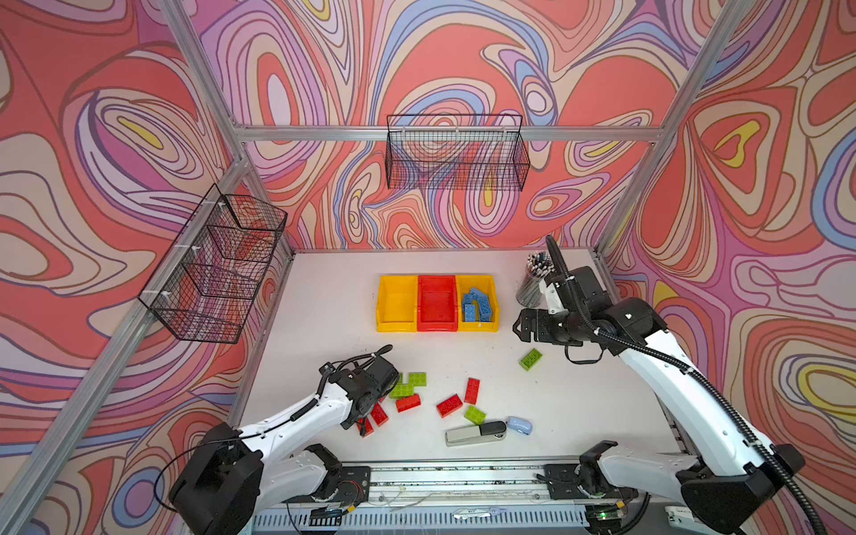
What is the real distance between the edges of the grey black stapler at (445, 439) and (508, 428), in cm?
15.4
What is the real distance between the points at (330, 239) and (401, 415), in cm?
71.9
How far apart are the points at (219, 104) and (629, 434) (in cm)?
136.2
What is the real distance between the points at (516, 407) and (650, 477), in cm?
36.0
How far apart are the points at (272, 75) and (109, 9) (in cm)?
30.7
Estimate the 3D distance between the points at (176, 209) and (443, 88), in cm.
71.2
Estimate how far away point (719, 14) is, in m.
0.742
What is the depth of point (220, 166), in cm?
88.8
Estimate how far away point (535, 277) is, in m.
0.970
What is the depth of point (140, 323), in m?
0.598
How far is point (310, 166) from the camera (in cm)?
102.8
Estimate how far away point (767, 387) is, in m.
0.649
